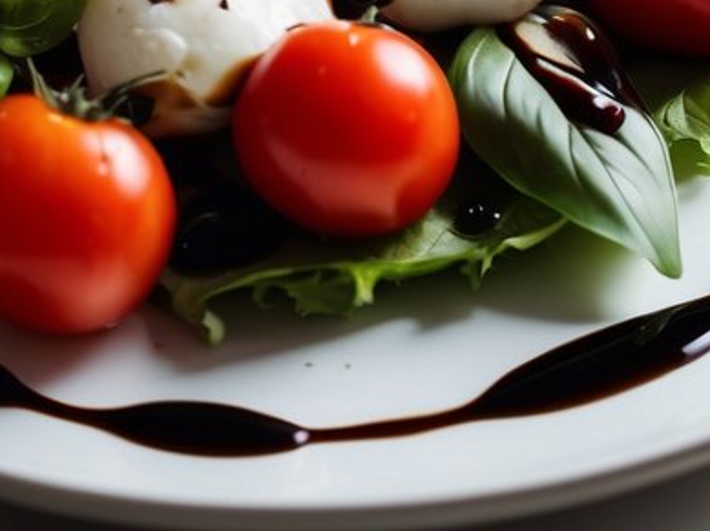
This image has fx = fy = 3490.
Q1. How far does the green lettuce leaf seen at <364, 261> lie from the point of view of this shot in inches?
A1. 19.4

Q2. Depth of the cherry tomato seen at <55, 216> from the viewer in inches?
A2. 18.8

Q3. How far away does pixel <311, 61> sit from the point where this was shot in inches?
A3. 19.4

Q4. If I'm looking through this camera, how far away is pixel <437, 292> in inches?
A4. 19.6

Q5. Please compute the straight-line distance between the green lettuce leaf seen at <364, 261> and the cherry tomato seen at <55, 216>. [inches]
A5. 1.8

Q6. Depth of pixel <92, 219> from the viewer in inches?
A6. 18.9

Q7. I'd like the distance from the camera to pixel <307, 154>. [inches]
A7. 19.2

